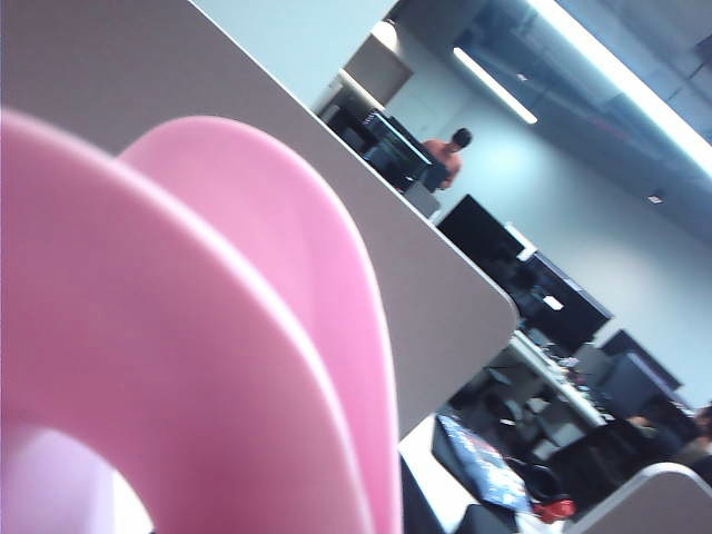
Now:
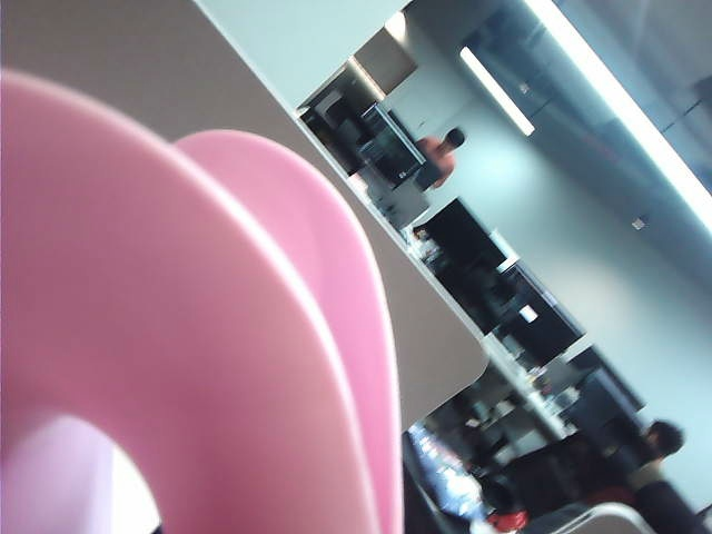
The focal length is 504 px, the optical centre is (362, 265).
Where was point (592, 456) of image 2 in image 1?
[635, 442]
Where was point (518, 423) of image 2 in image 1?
[554, 416]
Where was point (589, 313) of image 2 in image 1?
[611, 295]
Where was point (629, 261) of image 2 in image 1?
[649, 241]
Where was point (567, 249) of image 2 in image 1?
[585, 235]
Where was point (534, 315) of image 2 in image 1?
[559, 305]
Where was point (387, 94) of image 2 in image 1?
[386, 103]
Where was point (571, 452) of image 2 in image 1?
[612, 441]
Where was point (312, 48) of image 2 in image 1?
[305, 58]
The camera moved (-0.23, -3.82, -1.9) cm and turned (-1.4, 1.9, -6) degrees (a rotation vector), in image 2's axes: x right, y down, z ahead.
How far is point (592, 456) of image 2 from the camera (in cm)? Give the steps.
Match in image 1: (635, 442)
Lens distortion: small
With the camera's turn undone = (635, 442) rotated by (1.4, -1.9, 6) degrees = (593, 451)
Shift in y = 451 - 456 = -5 px, too small to triangulate
Depth: about 239.7 cm
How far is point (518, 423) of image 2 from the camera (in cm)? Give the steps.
Match in image 1: (554, 416)
Lens distortion: small
With the camera's turn undone = (554, 416) rotated by (1.4, -1.9, 6) degrees = (518, 419)
Shift in y = 419 - 423 = -4 px, too small to triangulate
Depth: about 353.0 cm
